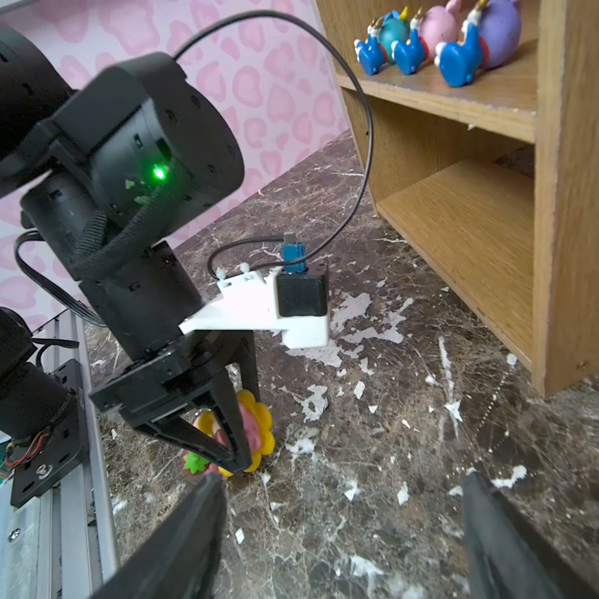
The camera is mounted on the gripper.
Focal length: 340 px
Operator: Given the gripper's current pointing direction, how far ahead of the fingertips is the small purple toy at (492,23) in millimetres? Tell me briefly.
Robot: Estimated 146 mm.
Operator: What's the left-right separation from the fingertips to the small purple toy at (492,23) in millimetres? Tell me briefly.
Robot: Approximately 74 mm right.
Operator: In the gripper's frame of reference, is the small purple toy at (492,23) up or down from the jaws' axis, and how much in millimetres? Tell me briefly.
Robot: Target offset 129 mm up.
